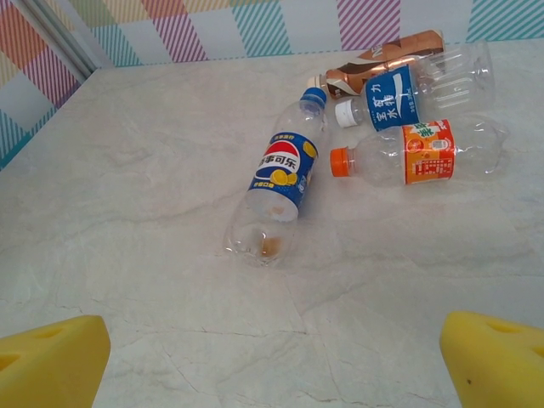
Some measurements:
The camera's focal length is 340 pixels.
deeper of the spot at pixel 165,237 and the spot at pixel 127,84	the spot at pixel 127,84
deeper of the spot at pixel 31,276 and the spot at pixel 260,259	the spot at pixel 31,276
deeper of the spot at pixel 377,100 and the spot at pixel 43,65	the spot at pixel 43,65
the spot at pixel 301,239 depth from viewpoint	34.4 centimeters
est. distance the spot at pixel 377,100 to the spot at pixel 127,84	51.9 centimeters
